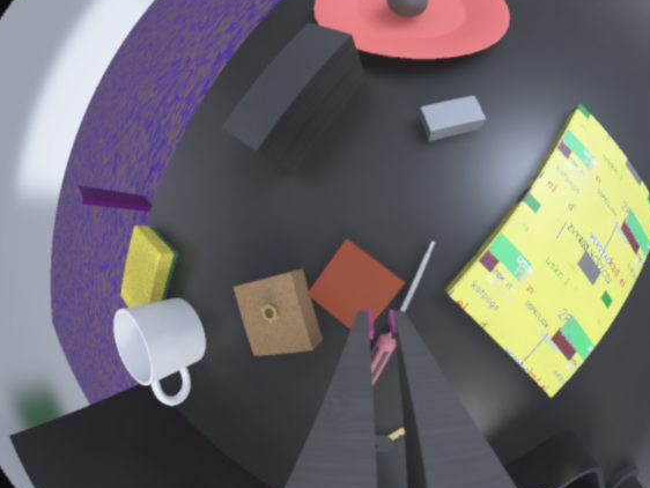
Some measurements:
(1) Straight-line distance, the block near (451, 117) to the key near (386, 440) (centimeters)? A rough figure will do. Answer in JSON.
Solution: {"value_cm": 29}
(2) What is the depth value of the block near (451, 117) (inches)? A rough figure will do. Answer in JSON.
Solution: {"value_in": 6}
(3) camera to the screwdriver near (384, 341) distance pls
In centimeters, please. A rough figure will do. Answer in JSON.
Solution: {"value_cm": 18}
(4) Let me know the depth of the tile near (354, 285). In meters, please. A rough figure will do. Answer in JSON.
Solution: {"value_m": 0.19}
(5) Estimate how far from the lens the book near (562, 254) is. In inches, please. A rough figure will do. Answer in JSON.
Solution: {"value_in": 5}
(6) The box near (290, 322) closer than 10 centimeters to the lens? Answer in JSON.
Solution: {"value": false}
